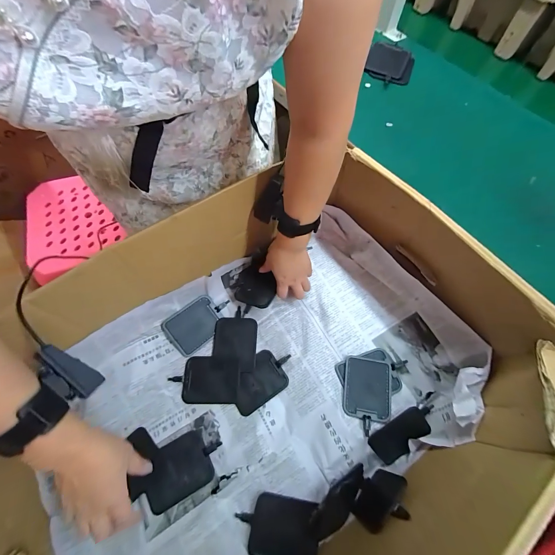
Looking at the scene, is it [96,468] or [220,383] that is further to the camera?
[220,383]

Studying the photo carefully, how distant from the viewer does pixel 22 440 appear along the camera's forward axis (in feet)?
0.795

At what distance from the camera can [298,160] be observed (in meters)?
0.329

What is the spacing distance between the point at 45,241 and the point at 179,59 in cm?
68.7

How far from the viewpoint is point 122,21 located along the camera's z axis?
16.0 cm

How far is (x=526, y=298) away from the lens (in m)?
0.323

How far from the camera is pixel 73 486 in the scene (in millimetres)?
289

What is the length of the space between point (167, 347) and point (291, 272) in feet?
0.882

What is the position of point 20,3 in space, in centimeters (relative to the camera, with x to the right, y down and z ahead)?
(-12.9, -13.7, 14.0)

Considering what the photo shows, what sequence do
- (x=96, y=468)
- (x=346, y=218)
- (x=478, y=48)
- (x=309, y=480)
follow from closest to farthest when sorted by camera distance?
1. (x=96, y=468)
2. (x=309, y=480)
3. (x=346, y=218)
4. (x=478, y=48)

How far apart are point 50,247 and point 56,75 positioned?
64.8 cm

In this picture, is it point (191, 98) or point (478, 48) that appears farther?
point (478, 48)

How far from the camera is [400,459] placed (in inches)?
18.72

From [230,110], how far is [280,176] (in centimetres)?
10.6

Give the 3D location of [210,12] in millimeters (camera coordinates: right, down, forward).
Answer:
(-41, -162, 170)

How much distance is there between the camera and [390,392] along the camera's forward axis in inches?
18.95

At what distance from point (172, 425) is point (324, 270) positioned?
393mm

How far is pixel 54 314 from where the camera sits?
1.112ft

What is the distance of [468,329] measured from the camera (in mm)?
425

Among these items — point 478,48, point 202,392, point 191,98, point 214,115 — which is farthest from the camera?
point 478,48

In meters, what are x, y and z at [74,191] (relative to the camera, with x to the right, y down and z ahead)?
(-0.539, -0.229, 0.740)

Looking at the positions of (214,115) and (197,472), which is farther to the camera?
(197,472)

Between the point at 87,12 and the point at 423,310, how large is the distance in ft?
1.738
